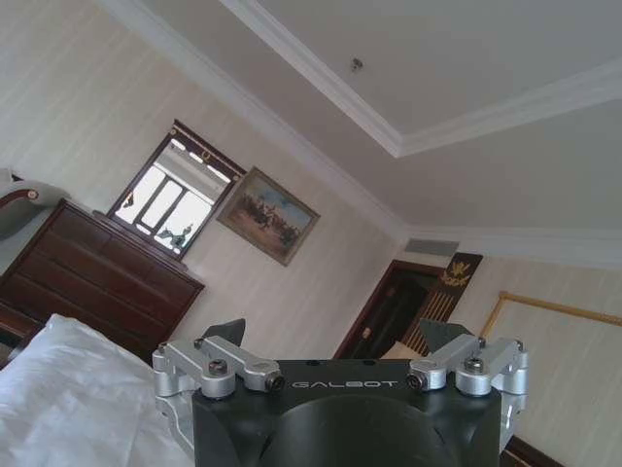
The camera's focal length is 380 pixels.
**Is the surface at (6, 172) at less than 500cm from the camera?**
Yes.

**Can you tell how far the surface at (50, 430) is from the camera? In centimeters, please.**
Roughly 85.4cm.

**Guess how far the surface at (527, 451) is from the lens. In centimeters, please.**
The depth is 189.8cm.

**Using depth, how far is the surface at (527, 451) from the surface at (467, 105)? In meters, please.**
approx 1.866m

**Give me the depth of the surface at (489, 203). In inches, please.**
About 110.1in.

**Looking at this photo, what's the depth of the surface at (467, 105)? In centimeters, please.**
The depth is 220.6cm.

